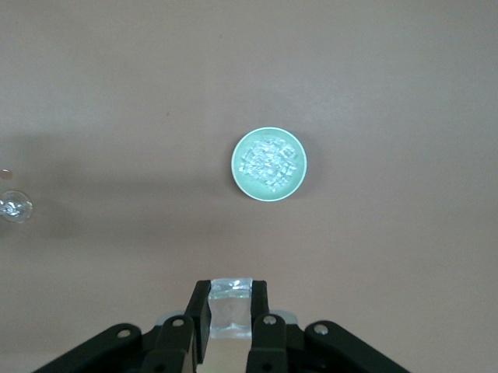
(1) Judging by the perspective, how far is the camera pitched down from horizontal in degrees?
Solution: 80 degrees.
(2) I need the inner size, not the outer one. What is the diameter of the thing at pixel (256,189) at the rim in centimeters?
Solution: 13 centimeters.
